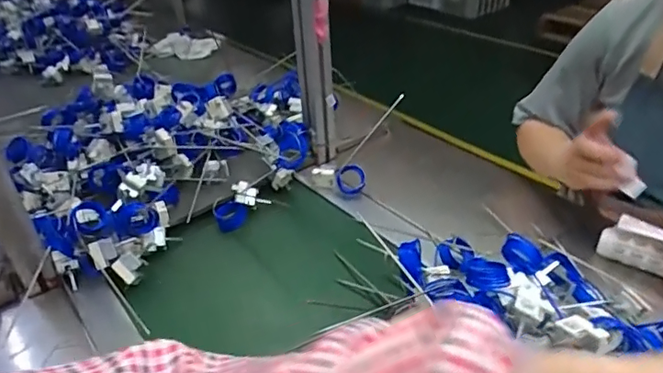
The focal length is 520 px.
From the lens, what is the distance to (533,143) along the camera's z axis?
2.741 feet

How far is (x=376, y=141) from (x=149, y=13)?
91.7cm

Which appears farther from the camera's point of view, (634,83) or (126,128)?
(126,128)

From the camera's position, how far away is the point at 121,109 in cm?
83.0

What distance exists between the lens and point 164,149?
0.78m

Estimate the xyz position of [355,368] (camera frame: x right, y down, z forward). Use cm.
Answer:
(1.1, 8.1, 22.8)

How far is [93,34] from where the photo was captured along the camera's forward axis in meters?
1.29

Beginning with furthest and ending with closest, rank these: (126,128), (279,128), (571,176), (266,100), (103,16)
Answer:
(103,16) > (266,100) > (279,128) > (126,128) > (571,176)

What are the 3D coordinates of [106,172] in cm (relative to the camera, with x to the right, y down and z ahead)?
(-33.1, -2.1, 75.8)

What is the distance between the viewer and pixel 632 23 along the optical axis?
0.67m

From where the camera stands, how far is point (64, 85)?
1.11m

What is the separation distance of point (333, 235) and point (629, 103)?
0.44m

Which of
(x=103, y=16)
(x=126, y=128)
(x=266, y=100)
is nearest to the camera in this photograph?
(x=126, y=128)

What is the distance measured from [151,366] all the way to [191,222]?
51.8 centimetres

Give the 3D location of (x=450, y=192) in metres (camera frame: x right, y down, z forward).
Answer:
(0.193, 0.010, 0.837)

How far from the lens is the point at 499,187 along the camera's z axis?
82.4 centimetres

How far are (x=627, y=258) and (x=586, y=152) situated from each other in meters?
0.15

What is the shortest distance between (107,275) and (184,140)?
0.24m

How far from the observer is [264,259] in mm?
791

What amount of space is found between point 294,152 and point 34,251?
0.40 meters

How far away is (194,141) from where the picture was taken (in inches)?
31.93

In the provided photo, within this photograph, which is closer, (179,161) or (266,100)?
(179,161)

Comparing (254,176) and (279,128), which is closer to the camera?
(254,176)
